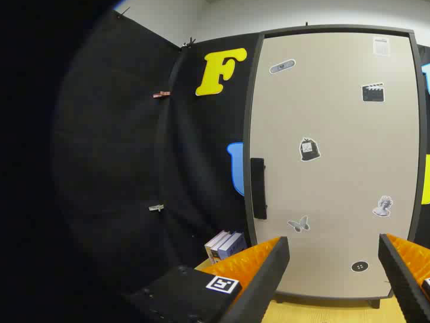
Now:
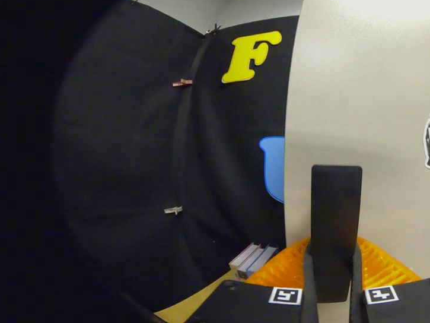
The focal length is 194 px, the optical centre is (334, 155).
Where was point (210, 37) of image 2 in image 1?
[186, 50]
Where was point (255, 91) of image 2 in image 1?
[224, 101]
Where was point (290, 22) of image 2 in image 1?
[254, 39]
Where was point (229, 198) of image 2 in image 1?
[203, 195]
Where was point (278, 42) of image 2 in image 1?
[243, 59]
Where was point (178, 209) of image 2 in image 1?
[160, 207]
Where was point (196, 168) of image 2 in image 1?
[175, 169]
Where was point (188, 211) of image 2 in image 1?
[169, 208]
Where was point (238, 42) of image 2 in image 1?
[209, 57]
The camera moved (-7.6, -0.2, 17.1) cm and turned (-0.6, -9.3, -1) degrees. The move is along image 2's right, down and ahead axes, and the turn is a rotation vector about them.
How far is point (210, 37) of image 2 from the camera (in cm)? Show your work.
Match in image 1: (186, 50)
Lens distortion: too large to triangulate
Depth ~ 73.2 cm
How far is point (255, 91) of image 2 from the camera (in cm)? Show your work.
Match in image 1: (224, 101)
Lens distortion: too large to triangulate
Depth ~ 74.8 cm
